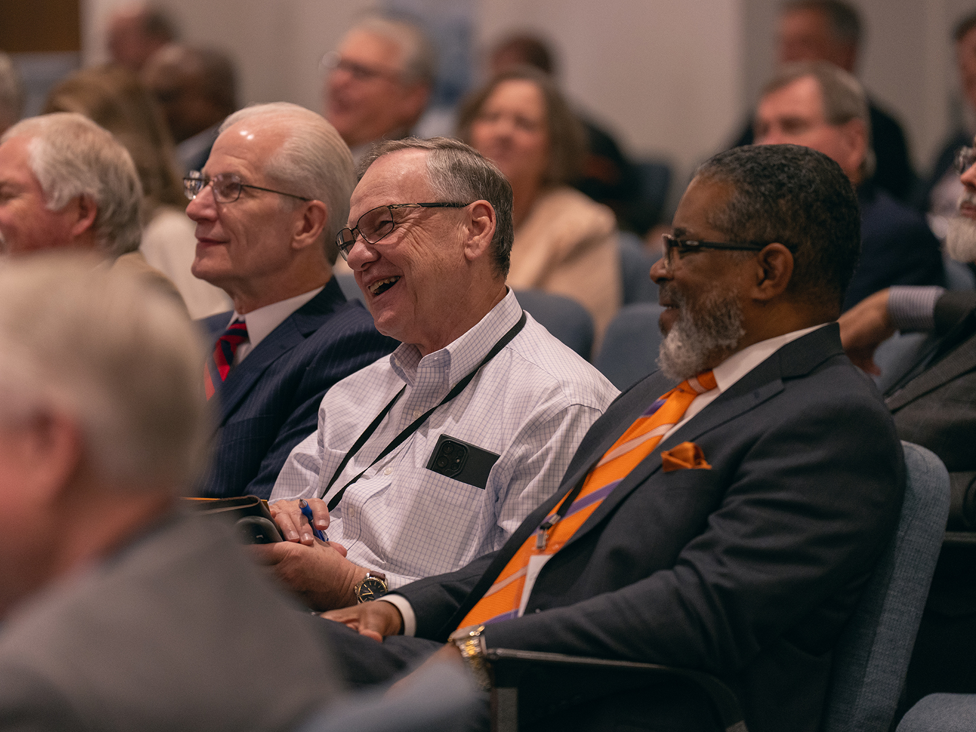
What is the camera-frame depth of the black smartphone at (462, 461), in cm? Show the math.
Edge pixels: (432, 450), (489, 472)
Actual size parallel to the image plane ≈ 10.8 cm
Apparent size = sqrt((489 - 432)^2 + (472 - 450)^2) = 61 px
Focal length ≈ 2410 px
Distance = focal length * actual size / apparent size = 2410 * 10.8 / 61 = 426.7 cm
